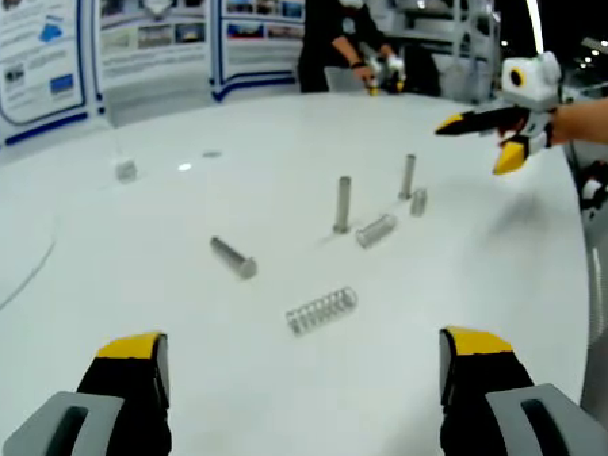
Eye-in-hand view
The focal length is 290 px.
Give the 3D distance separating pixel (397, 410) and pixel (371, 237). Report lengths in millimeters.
172 mm
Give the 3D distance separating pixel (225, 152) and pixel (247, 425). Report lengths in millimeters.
474 mm
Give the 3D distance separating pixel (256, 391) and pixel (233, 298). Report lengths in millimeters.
83 mm
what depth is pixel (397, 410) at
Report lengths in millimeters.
138 mm
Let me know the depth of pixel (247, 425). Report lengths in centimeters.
13.1 cm
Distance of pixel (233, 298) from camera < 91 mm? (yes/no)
no
